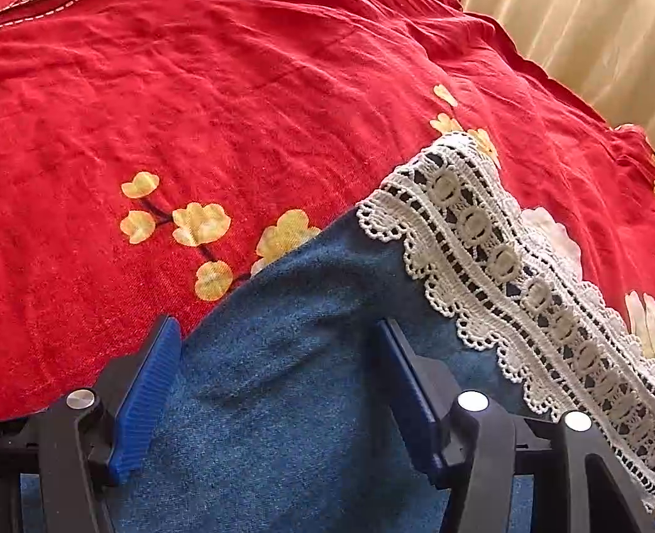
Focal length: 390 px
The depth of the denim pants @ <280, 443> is 0.094 m.
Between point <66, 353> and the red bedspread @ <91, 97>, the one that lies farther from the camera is the red bedspread @ <91, 97>.
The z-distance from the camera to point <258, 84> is 0.189 m.
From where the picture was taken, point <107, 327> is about 0.105 m away.
